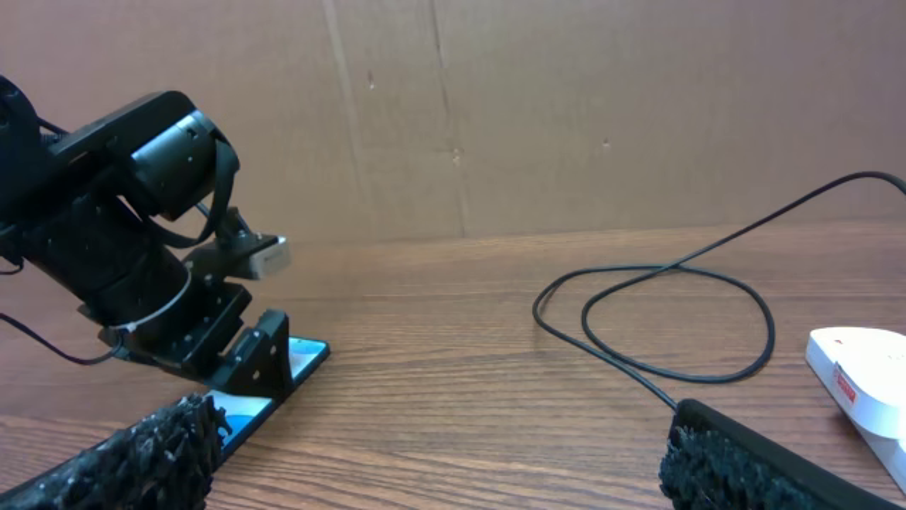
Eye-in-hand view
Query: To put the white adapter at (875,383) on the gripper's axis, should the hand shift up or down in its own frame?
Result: down
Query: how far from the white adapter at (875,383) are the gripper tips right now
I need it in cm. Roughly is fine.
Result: 29 cm
